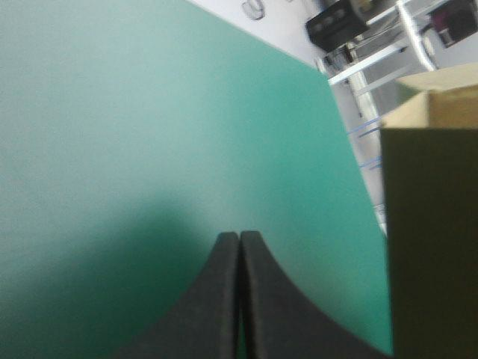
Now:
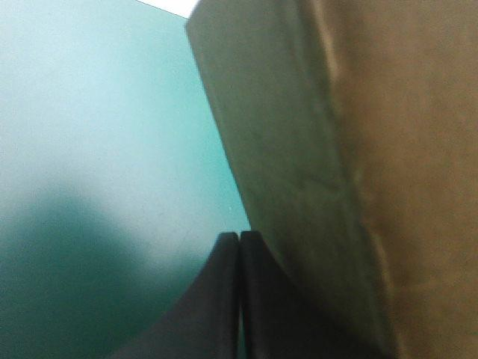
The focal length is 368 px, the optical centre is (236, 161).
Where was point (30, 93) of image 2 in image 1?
[187, 112]
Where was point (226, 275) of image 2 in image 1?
on the gripper
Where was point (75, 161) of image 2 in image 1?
[212, 170]
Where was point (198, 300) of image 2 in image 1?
on the gripper
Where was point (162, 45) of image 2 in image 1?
[275, 82]
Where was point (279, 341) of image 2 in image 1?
on the gripper
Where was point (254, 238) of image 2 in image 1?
on the gripper
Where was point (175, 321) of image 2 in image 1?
on the gripper
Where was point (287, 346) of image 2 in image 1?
on the gripper
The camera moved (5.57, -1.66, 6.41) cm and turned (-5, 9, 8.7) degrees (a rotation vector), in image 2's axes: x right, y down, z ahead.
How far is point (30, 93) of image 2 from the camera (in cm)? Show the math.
Same point in image 1: (187, 112)
Lens distortion: small
Without the rotation = (187, 112) rotated by (5, -9, -8.7) degrees = (116, 89)
Shift in x = 116 − 30 = 86 px
Pixels from centre = 116 − 236 = -120 px
Depth = (focal length × move right − pixels from centre × move ahead) ÷ shift = (368 × 5.57 − (-120) × 6.41) ÷ 86 = (2049.76 − (-769.2)) ÷ 86 = 2818.96 ÷ 86 = 32.8 cm
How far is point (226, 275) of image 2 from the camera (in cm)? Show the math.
Same point in image 1: it moves with the camera, so can't triangulate
Depth by eye ≈ 8.8 cm
